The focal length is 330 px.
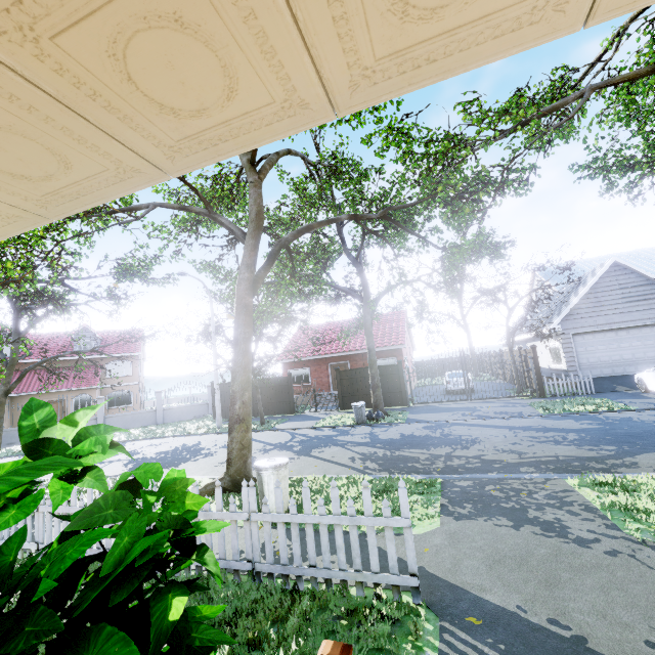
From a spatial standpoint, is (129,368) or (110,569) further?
(129,368)

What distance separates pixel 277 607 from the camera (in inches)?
139

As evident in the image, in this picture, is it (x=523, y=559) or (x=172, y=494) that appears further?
(x=523, y=559)

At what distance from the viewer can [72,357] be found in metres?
30.7

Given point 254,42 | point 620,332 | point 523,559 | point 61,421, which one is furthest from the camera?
point 620,332

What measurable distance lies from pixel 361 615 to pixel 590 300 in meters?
20.4

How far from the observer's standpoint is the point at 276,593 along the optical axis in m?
3.83

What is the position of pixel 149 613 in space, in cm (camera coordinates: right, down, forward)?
(-109, 175, 201)

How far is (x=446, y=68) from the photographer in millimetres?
1373

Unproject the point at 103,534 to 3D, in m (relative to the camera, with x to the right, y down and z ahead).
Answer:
(-1.30, 1.20, 1.90)

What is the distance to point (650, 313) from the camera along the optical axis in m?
16.8

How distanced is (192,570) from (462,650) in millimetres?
3516

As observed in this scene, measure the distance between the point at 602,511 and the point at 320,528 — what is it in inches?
173

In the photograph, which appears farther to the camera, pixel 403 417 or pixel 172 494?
pixel 403 417

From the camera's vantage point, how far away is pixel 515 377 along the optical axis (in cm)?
1695

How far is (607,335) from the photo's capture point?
17375mm

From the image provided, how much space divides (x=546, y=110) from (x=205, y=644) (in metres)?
11.5

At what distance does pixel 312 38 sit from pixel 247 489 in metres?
4.43

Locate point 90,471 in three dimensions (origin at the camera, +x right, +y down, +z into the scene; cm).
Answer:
(-212, 129, 293)

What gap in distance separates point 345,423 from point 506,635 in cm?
1270

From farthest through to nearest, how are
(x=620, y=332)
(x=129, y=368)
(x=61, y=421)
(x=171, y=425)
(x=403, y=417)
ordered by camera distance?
(x=129, y=368), (x=171, y=425), (x=620, y=332), (x=403, y=417), (x=61, y=421)

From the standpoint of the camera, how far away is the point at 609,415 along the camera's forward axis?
11625 millimetres

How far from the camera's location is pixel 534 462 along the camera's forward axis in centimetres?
764
